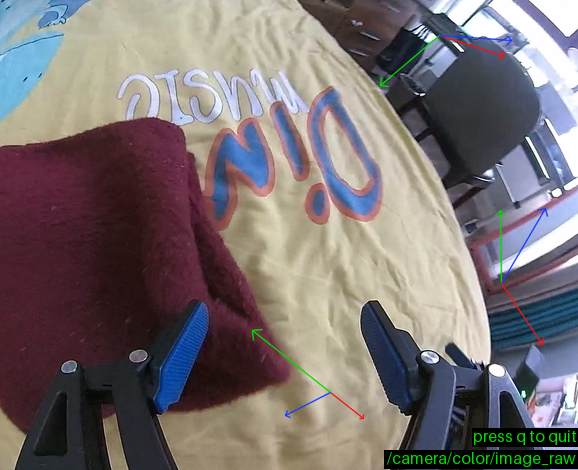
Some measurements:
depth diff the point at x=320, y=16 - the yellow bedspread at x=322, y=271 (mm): 754
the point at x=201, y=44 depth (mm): 341
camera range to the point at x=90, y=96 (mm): 227
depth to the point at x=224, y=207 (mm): 258
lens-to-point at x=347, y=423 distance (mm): 235
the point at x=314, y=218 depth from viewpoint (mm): 295
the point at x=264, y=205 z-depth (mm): 273
